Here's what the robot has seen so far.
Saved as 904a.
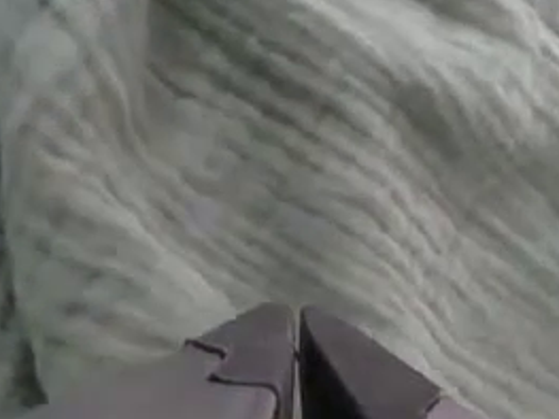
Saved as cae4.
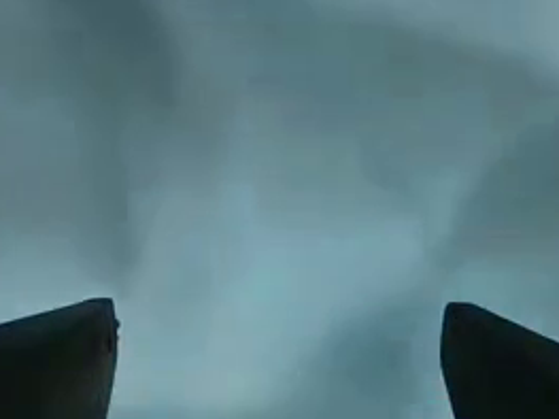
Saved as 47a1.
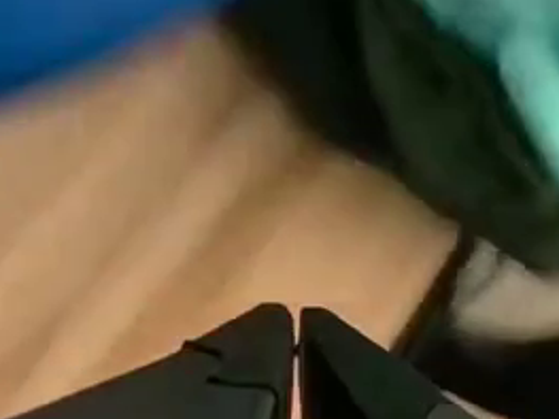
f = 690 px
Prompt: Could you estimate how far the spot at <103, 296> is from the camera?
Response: around 274 mm

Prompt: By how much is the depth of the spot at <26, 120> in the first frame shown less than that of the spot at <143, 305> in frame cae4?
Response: 72 mm

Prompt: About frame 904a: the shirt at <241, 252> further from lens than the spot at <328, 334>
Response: yes

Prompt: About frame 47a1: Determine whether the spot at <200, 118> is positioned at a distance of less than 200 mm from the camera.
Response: no

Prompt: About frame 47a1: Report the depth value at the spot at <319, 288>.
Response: around 339 mm

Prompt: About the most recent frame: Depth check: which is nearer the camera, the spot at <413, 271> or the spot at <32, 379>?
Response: the spot at <32, 379>

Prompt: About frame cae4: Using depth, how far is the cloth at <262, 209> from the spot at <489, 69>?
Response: around 63 mm

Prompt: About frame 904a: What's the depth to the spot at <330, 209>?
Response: around 140 mm

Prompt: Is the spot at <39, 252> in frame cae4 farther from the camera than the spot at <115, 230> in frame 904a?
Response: yes

